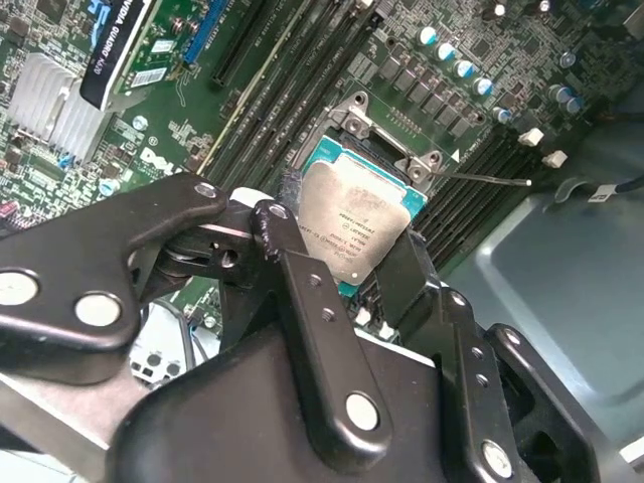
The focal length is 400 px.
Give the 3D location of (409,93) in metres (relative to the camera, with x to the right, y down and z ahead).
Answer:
(0.049, -0.081, 0.218)

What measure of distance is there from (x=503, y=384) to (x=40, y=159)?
0.881 feet

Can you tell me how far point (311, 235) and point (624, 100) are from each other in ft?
0.674

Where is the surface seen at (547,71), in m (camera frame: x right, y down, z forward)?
(0.126, -0.093, 0.219)

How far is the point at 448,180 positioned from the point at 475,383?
18.3cm

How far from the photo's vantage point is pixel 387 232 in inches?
5.85

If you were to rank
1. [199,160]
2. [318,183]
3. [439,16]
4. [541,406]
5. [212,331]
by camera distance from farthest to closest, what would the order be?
[212,331] > [199,160] > [439,16] > [318,183] > [541,406]

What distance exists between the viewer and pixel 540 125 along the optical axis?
228 mm

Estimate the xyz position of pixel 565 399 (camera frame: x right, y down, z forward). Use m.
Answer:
(0.059, 0.039, 0.095)

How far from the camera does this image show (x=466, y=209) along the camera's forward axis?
9.86 inches

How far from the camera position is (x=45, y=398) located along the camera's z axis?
53 millimetres

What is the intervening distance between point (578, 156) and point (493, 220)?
0.196 feet

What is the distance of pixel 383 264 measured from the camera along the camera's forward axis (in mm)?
152

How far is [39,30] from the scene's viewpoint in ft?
0.680

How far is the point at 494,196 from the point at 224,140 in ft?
0.556

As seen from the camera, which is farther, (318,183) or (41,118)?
(41,118)

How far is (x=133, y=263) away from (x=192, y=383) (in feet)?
0.096

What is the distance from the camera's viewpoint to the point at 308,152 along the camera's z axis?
9.29 inches

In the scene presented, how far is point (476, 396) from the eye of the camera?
7.8 centimetres

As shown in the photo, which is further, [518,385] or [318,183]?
[318,183]

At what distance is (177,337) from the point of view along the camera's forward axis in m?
0.313

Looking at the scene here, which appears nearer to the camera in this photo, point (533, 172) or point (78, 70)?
point (78, 70)

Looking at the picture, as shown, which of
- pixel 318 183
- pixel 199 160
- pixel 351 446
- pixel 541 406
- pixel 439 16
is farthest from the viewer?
pixel 199 160
